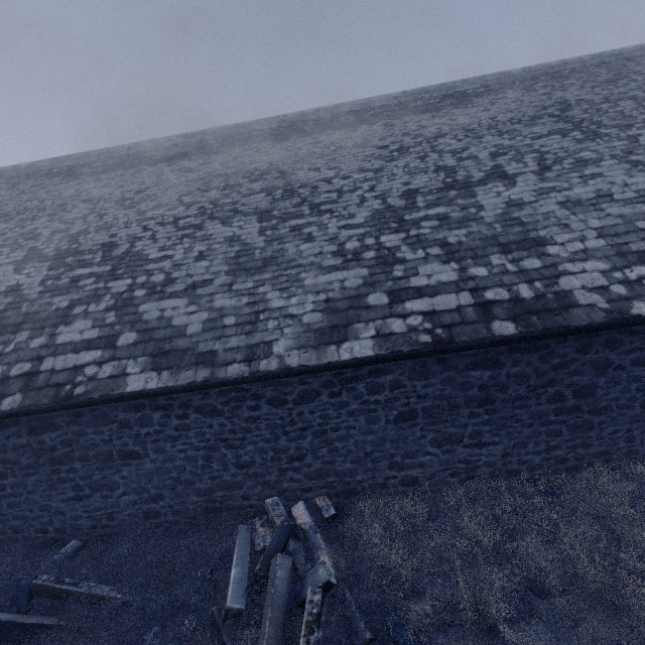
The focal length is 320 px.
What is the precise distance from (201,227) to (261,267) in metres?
2.30

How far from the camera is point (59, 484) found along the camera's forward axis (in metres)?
5.65

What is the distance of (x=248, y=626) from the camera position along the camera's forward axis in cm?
400

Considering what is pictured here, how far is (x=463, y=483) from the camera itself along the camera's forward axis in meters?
5.47

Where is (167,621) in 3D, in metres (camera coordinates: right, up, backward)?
(-2.04, -3.94, -4.25)

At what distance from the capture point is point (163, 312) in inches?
236

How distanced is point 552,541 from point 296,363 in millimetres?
4257

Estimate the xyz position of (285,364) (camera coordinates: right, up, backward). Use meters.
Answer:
(-0.57, -0.65, -4.98)

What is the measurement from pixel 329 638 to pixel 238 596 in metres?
1.18

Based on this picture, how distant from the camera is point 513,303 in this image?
508cm

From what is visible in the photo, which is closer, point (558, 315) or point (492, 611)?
point (492, 611)

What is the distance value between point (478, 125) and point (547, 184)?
10.3 ft

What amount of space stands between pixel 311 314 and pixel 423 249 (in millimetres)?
2473

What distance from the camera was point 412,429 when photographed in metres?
5.30

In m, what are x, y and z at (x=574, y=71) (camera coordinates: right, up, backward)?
(7.53, 7.50, -9.62)

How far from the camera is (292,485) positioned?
5.55 meters

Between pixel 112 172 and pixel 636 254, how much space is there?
1306 centimetres

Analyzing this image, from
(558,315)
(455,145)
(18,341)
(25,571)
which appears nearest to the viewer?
(558,315)

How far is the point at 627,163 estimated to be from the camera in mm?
6629

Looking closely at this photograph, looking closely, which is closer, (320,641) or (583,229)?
(320,641)

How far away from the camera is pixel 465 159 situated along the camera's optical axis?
7.66 meters

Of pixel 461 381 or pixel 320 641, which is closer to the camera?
pixel 320 641

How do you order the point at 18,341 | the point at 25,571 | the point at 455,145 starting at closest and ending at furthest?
the point at 25,571, the point at 18,341, the point at 455,145
